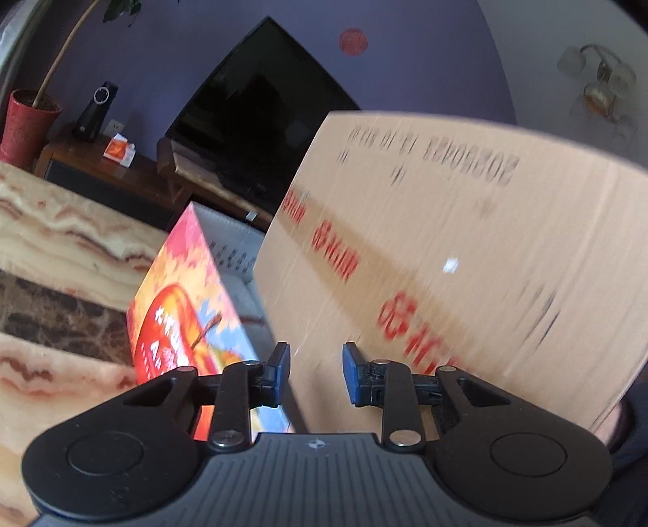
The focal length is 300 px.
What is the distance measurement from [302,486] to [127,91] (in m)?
1.555

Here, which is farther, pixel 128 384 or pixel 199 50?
pixel 199 50

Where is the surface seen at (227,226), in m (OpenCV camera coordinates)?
(-0.118, -0.072, 0.378)

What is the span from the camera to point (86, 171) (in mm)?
783

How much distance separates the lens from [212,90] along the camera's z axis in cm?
95.6

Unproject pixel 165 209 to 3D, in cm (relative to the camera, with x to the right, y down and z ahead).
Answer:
(-59.5, -27.8, 105.3)

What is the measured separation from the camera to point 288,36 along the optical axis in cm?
90.3

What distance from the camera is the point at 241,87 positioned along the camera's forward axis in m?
1.001

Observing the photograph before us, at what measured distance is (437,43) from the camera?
1447 mm

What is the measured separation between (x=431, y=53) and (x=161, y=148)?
1778 mm

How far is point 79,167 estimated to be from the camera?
0.760m

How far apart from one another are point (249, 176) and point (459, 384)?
1.405 metres

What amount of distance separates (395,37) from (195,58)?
1174mm

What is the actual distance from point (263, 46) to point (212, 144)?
18.73 inches

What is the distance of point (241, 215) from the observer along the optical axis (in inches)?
50.00

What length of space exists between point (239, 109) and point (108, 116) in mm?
663

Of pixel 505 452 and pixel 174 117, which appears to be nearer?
pixel 505 452

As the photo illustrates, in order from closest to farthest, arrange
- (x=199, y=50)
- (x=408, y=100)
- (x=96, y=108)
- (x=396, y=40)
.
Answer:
(x=96, y=108) → (x=199, y=50) → (x=396, y=40) → (x=408, y=100)

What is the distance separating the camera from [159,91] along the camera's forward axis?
1.056 metres

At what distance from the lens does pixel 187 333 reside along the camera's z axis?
27.4 cm

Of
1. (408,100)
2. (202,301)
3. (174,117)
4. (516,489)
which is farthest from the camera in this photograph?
(408,100)

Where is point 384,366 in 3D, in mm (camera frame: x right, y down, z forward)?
(24, 31, 106)

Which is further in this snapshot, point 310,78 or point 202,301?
point 310,78
